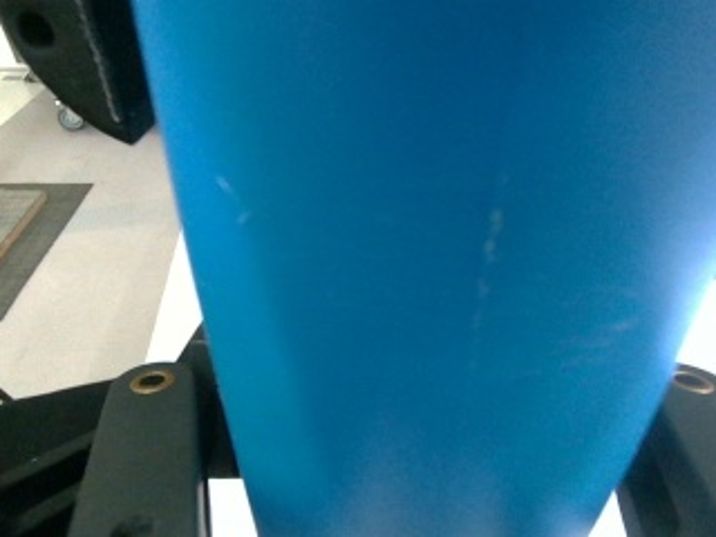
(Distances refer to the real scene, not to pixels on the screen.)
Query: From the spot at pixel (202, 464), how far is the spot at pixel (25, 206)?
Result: 1.642 m
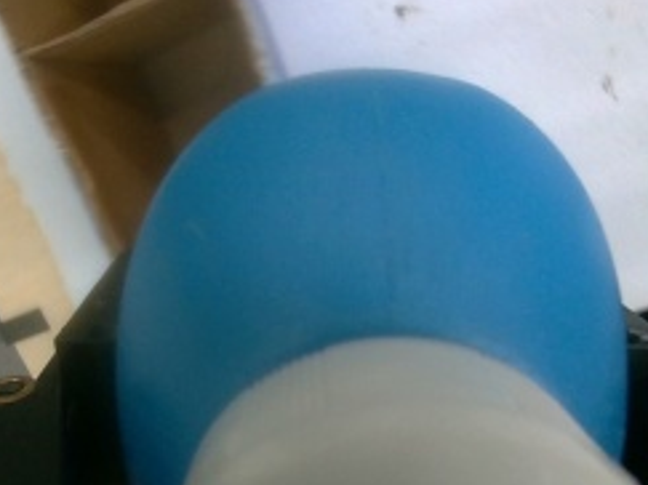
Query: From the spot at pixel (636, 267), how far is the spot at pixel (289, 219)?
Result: 0.415 m
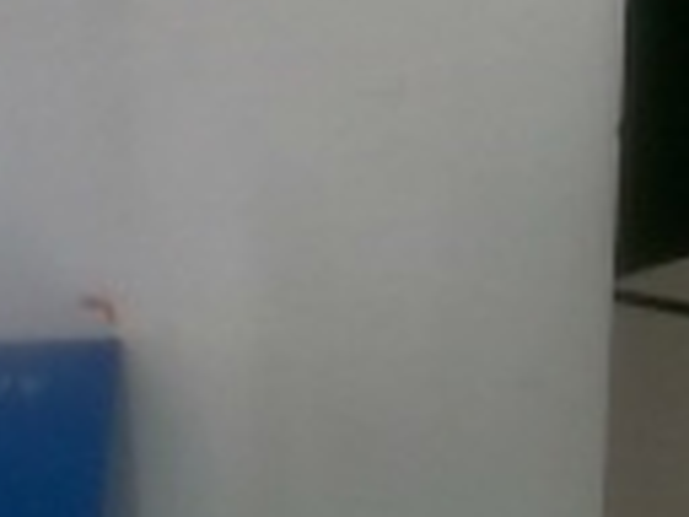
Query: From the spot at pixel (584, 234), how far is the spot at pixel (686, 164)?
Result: 0.129 m
